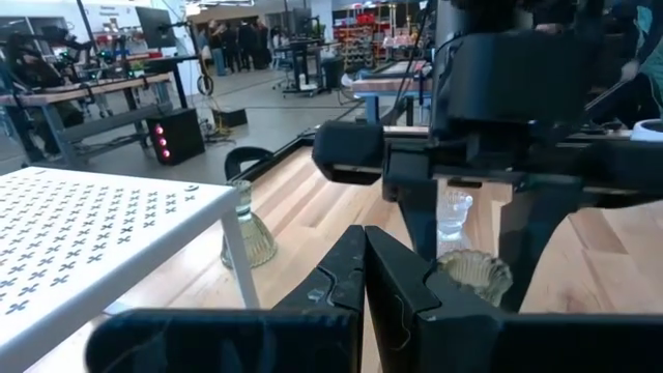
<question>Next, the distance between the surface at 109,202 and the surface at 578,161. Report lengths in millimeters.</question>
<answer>291 millimetres.</answer>
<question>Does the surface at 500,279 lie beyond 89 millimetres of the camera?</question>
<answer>Yes.</answer>
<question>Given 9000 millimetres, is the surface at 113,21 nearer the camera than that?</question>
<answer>Yes.</answer>
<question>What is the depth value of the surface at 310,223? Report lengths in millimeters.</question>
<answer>493 millimetres.</answer>
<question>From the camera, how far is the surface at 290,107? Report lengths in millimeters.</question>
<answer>5340 millimetres.</answer>
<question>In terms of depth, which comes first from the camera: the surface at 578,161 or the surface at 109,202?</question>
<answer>The surface at 578,161.</answer>
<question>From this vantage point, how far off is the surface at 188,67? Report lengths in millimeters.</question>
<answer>4704 millimetres.</answer>
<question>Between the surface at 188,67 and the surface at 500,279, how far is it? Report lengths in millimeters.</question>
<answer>5314 millimetres.</answer>
